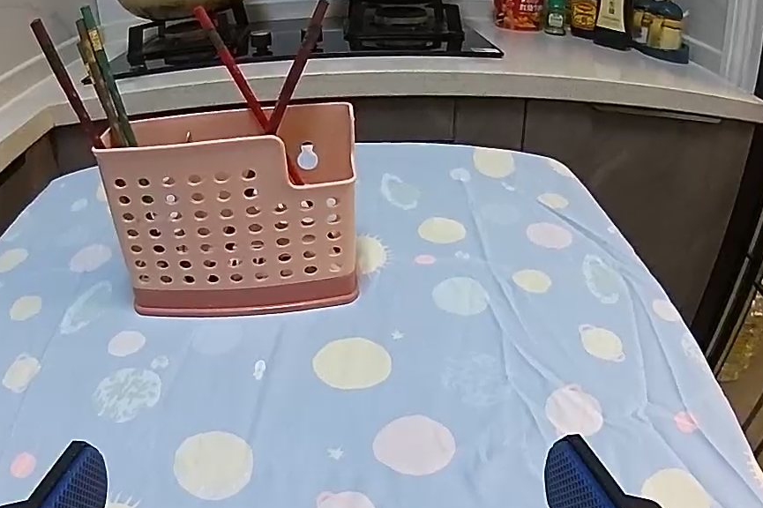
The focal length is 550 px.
the pink perforated plastic holder span across: 18cm
the red chopstick at x=316, y=22 z distance from camera: 35cm
